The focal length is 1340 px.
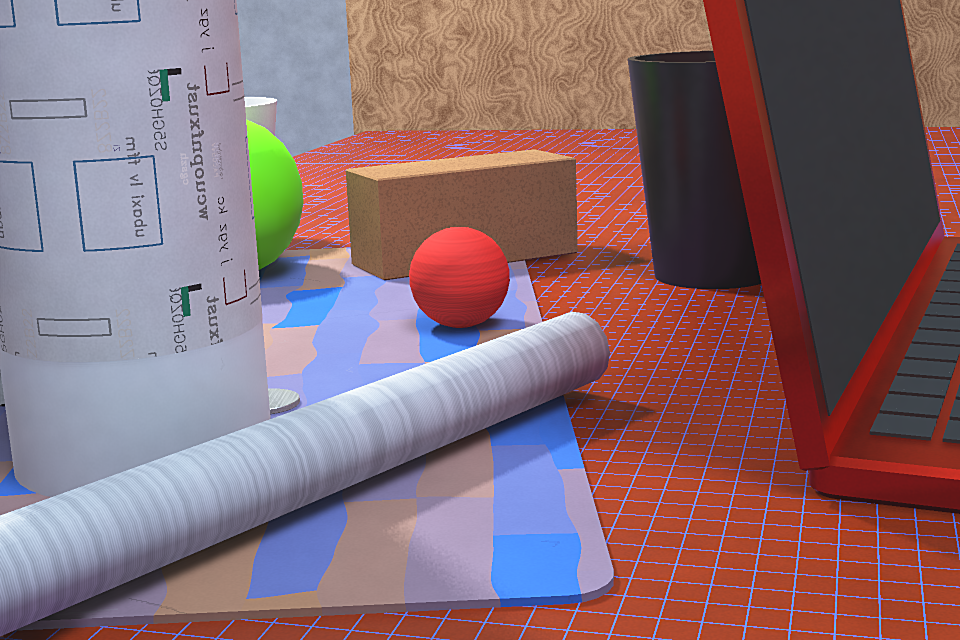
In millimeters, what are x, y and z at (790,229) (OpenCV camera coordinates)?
(81, -24, 350)

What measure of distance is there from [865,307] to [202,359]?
20.6 centimetres

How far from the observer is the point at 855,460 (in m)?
0.351

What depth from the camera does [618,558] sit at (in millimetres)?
326

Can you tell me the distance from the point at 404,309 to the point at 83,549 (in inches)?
11.10

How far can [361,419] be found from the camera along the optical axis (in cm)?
36.2

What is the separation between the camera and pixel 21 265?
0.357 meters

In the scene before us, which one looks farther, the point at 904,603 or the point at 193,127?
the point at 193,127

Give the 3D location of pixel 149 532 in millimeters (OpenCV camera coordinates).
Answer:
(-76, 49, 308)

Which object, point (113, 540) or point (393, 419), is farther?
point (393, 419)

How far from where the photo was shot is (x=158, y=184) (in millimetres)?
352

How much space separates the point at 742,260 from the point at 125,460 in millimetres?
311

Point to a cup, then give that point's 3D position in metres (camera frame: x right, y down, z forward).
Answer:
(690,173), at (0.090, -0.063, 0.573)

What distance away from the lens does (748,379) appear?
1.511ft

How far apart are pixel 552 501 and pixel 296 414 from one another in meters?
0.072

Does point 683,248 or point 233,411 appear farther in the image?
point 683,248

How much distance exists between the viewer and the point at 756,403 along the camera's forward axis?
0.435 meters

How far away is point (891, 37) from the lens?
557mm
